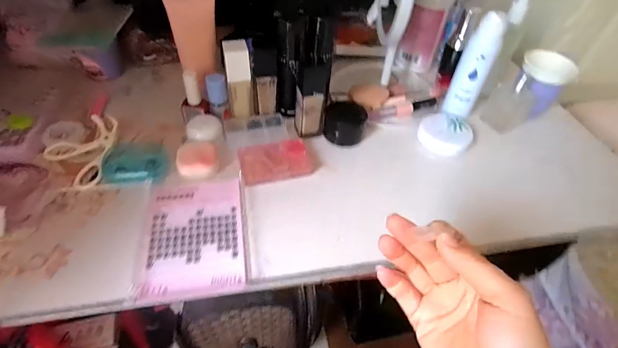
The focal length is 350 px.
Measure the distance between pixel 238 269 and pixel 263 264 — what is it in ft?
0.084

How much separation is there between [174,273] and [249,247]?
7.5cm

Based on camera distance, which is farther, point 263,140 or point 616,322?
point 616,322

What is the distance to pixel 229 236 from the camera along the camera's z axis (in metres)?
0.368

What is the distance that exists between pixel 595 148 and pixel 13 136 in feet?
2.554

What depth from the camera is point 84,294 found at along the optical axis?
0.317m

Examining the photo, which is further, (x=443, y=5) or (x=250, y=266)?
(x=443, y=5)

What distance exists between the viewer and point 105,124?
0.444m

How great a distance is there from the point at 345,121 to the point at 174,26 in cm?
24.8

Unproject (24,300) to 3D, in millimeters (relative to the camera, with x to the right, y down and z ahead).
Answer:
(-257, 114, 315)

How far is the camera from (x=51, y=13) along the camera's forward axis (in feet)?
1.711

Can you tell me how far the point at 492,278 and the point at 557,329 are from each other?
0.741 m

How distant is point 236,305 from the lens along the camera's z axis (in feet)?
1.784

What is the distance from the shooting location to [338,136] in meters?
0.485

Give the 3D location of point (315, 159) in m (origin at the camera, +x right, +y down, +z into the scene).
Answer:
(0.009, -0.018, 0.454)

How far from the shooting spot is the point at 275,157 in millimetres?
440

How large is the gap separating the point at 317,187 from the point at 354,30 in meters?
0.366

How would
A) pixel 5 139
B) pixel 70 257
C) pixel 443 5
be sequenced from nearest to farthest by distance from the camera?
pixel 70 257 → pixel 5 139 → pixel 443 5

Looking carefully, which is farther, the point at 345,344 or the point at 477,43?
the point at 345,344

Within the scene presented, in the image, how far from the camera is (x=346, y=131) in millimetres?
481

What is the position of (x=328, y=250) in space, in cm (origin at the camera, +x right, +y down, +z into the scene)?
(2.1, 8.0, 36.5)

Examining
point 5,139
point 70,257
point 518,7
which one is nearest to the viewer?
point 70,257

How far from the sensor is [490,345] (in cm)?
20.7
